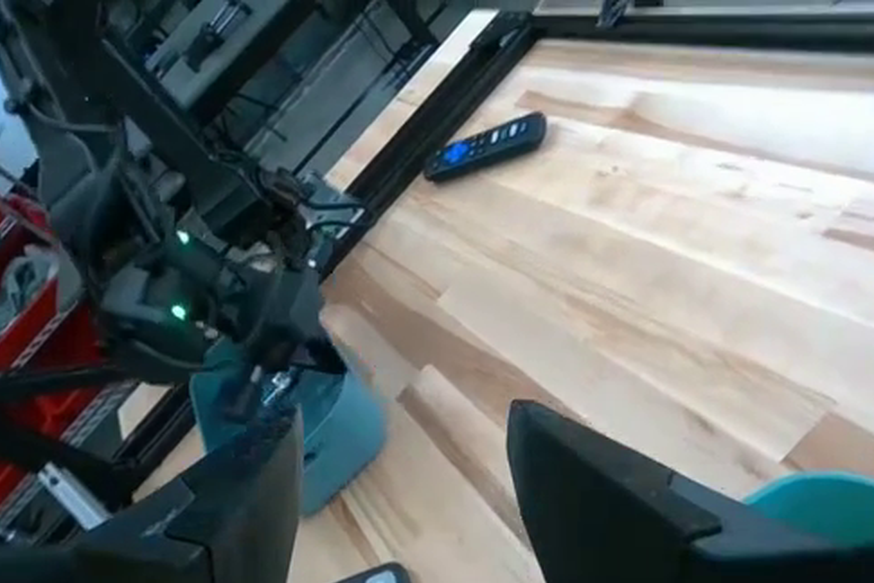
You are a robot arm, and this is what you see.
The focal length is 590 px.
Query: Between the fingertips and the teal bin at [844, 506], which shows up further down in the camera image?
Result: The teal bin at [844, 506]
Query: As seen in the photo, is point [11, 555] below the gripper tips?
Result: Yes
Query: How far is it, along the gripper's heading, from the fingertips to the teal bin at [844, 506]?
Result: Around 98mm
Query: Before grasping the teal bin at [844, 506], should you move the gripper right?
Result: Yes
